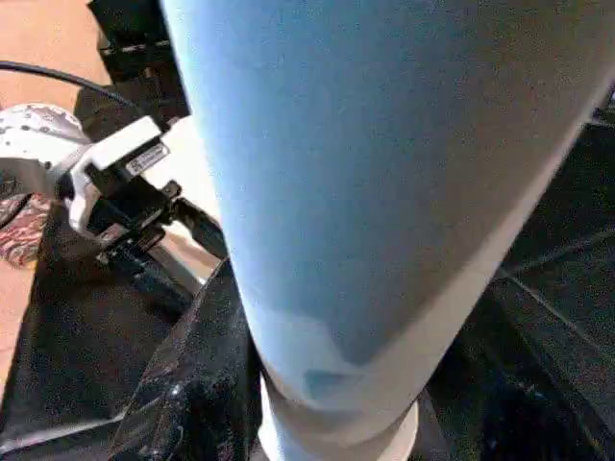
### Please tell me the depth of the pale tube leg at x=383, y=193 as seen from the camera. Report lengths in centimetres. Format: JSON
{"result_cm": 4.3}

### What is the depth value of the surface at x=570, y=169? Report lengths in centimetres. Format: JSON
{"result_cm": 39.3}

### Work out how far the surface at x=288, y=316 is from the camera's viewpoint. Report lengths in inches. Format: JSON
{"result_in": 2.5}

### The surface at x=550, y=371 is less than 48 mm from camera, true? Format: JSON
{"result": false}

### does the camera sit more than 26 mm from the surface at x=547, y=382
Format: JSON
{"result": true}

